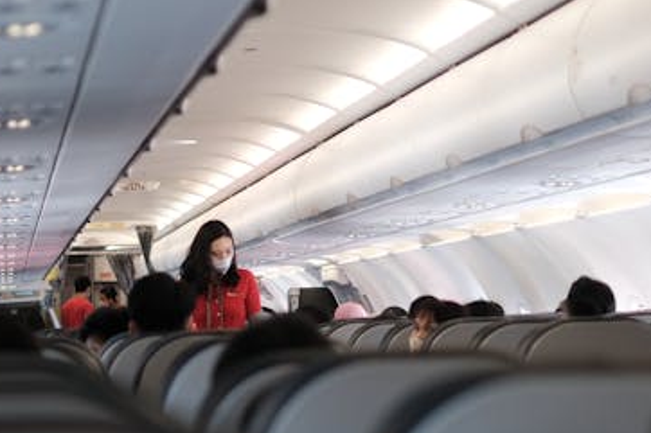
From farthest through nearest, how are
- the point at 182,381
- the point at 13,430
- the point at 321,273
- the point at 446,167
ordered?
1. the point at 321,273
2. the point at 446,167
3. the point at 182,381
4. the point at 13,430

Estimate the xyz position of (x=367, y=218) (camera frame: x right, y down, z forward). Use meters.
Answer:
(0.59, 0.02, 22.51)

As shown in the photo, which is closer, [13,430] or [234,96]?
[13,430]

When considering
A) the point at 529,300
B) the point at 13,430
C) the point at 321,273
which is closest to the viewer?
the point at 13,430

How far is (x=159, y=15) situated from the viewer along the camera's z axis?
962 centimetres

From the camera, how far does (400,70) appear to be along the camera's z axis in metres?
19.1

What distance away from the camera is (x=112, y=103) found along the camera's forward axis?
1331 centimetres

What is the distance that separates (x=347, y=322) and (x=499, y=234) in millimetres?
12984

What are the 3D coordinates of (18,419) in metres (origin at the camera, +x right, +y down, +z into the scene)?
(-0.32, 0.21, 1.68)

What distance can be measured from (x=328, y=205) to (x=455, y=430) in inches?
726

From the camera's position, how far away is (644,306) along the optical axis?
77.8 ft

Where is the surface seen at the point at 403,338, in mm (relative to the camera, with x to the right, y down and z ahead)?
(552, 867, 11434)

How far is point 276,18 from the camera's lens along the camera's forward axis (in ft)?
56.0

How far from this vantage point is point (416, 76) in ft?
62.4

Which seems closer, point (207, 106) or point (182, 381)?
point (182, 381)

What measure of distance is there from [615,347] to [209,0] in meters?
3.44

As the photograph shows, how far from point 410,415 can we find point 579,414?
0.38 meters

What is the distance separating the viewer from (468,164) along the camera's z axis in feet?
50.8

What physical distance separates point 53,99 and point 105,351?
4.00 m

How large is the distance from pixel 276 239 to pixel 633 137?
592 inches

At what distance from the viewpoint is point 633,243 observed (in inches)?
894

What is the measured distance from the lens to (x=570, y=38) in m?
12.3
